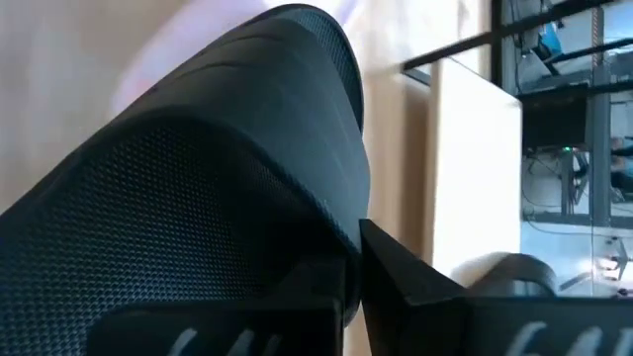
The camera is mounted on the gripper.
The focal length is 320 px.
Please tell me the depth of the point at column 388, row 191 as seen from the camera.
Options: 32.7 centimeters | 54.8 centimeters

32.7 centimeters

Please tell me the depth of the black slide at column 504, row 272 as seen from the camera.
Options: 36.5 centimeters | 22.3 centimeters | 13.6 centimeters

36.5 centimeters

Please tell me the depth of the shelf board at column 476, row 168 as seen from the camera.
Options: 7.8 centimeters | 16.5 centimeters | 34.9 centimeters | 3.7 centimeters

34.9 centimeters

